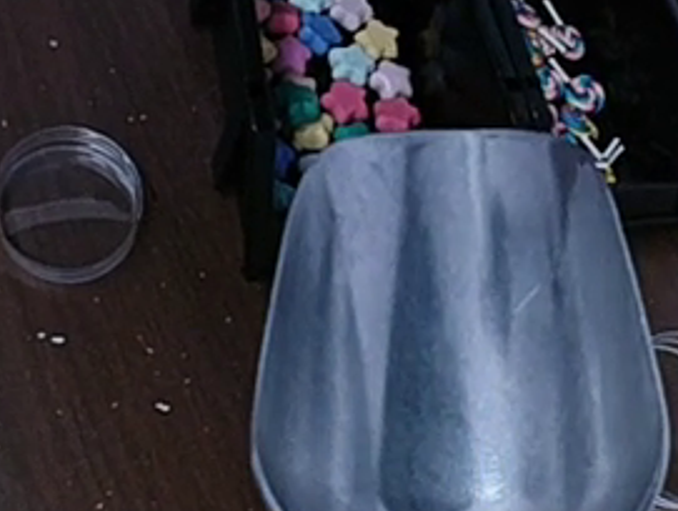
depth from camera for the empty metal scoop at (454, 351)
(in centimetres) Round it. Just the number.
13
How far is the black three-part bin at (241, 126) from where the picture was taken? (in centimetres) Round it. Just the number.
35
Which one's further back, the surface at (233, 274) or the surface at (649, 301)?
surface at (649, 301)
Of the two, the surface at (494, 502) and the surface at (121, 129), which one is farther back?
surface at (121, 129)
